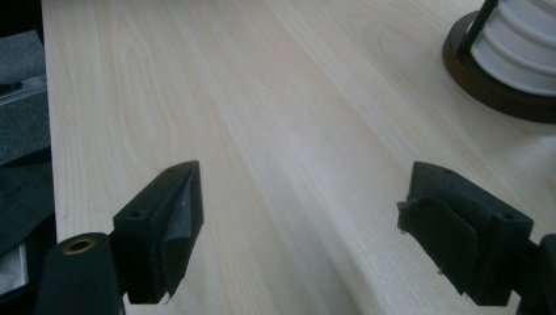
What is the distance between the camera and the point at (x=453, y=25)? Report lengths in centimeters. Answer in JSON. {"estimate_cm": 23.3}
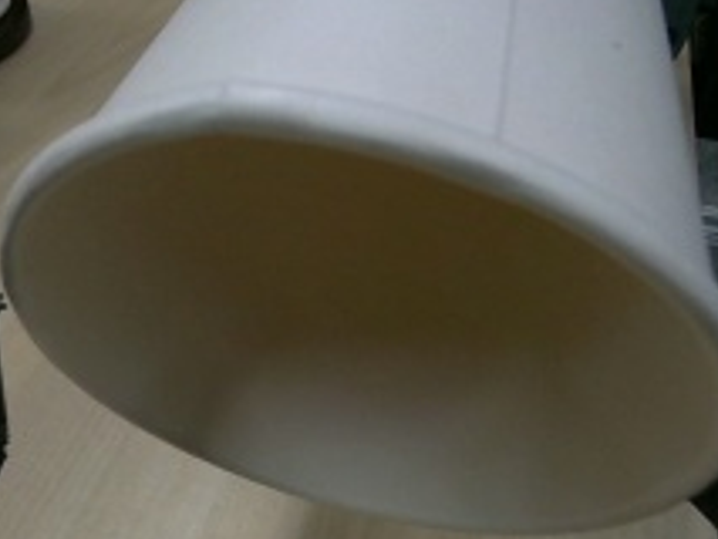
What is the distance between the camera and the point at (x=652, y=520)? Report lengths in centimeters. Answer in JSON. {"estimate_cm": 17.5}
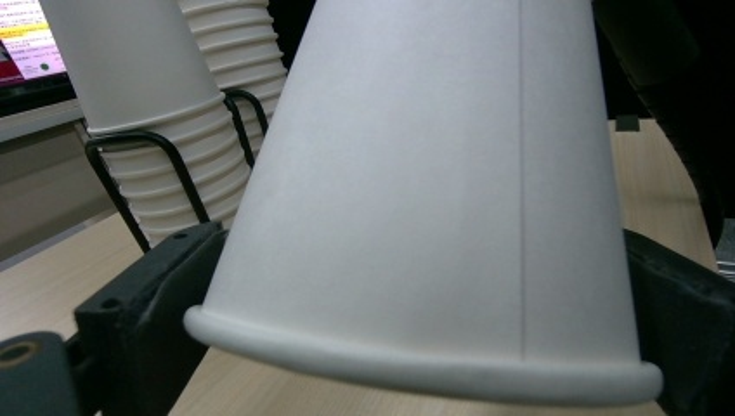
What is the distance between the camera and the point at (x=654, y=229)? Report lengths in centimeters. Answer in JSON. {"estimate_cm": 25.0}
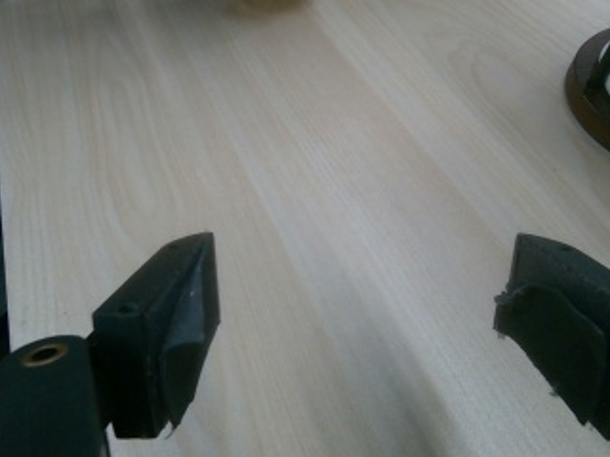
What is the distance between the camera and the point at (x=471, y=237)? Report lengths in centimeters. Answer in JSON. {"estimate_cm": 16.9}
